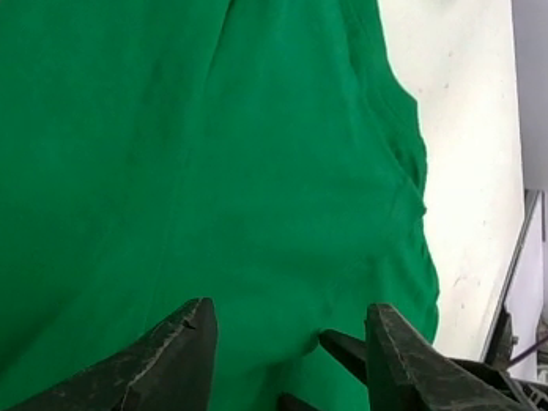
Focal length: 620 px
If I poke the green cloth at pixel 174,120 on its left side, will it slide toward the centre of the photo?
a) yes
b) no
a
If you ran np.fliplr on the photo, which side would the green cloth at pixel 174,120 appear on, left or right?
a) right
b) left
a
